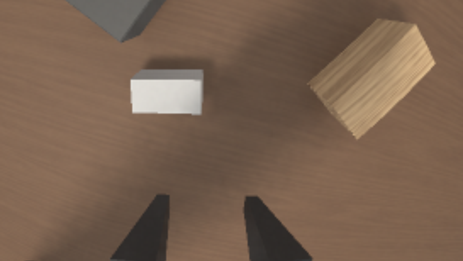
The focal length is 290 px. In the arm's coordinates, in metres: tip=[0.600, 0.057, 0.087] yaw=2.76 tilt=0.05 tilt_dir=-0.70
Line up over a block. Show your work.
Block: at (167, 90)
Going straight down, the gripper lands at: (209, 136)
Offset right in the picture ≈ -0.030 m
Offset up in the picture ≈ 0.047 m
Picture right, in the arm's axes = (cos(yaw), sin(yaw)) = (cos(2.76), sin(2.76)) = (-0.928, 0.372)
Picture up, in the arm's axes = (-sin(yaw), cos(yaw)) = (-0.372, -0.928)
Move = offset right * picture right + offset up * picture up = -0.030 * (-0.928, 0.372) + 0.047 * (-0.372, -0.928) = (0.010, -0.055) m
Target = tip + move = (0.600, 0.057) + (0.010, -0.055) = (0.610, 0.002) m
Distance to move = sqrt(0.010^2 + (-0.055)^2) = 0.056 m
Lined up already (within 0.02 m)? 0.056 >= 0.02, so no
